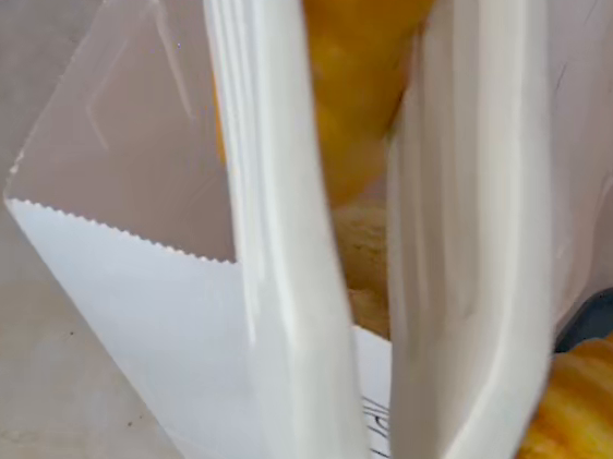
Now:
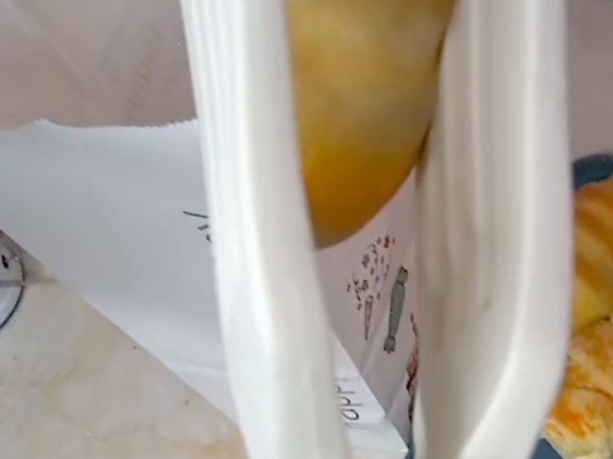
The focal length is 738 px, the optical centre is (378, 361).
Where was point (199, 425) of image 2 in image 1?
[142, 457]
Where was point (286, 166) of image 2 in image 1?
moved
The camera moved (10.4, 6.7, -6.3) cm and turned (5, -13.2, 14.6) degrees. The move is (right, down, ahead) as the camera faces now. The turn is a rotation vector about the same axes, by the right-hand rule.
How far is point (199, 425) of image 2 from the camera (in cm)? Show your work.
Match in image 1: (142, 457)
Lens distortion: small
Corrected for the turn = (142, 457) rotated by (-5, 13.2, -14.6) degrees = (354, 552)
Disparity in x = 354 - 199 = 155 px
Pixels from centre = 354 - 378 = -24 px
Depth = (focal length * move right - pixels from centre * move ahead) / disparity = (738 * 10.4 - (-24) * (-6.3)) / 155 = (7675.2 - 151.2) / 155 = 7524 / 155 = 48.5 cm
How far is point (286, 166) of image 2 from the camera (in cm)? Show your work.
Match in image 1: it moved, so can't triangulate
Depth by eye ~ 6.6 cm
